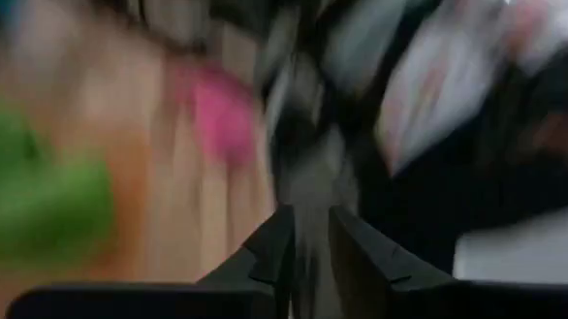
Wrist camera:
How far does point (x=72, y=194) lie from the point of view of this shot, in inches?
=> ~11.5 inches
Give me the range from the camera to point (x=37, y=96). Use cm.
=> ~40.1 centimetres
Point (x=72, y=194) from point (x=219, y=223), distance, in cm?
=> ~20.3 centimetres
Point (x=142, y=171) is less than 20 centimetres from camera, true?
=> no
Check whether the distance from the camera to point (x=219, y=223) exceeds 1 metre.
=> no
